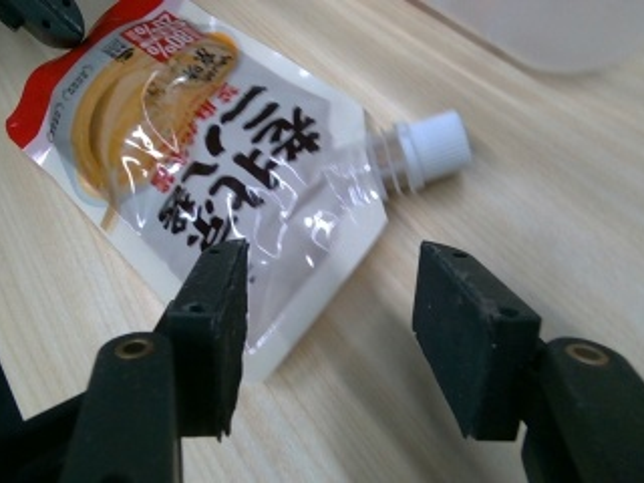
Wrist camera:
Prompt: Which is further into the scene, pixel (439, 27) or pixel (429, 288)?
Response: The farther one is pixel (439, 27).

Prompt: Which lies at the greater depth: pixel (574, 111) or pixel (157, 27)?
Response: My answer is pixel (157, 27).

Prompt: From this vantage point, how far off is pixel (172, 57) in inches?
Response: 6.2 inches from the camera.

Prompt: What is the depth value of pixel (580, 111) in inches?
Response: That's 5.3 inches.

